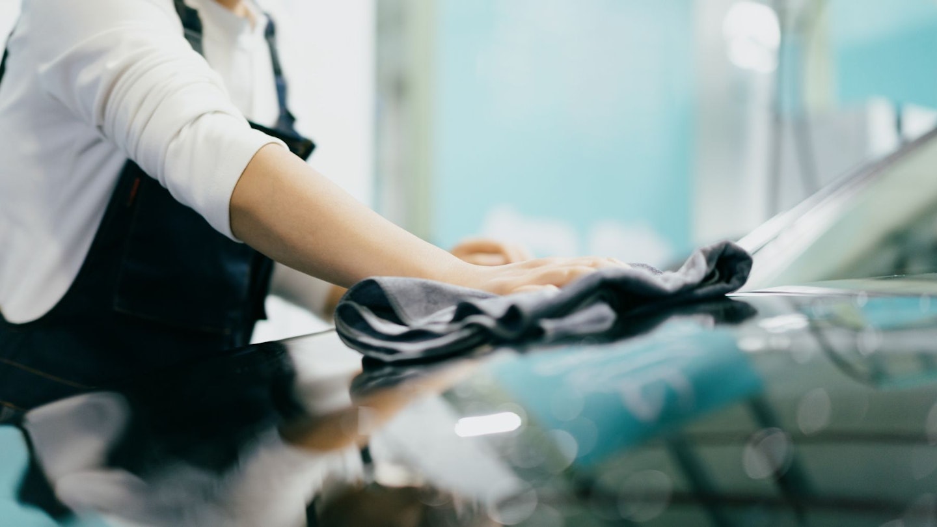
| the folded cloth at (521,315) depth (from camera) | 904mm |
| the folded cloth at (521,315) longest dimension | 360mm |
